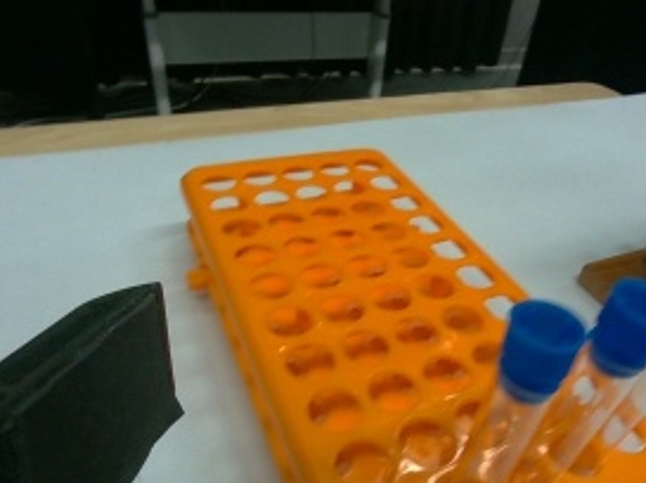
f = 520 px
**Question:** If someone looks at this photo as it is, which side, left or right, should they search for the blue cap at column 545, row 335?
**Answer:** right

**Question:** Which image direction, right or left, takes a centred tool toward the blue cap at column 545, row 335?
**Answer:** right

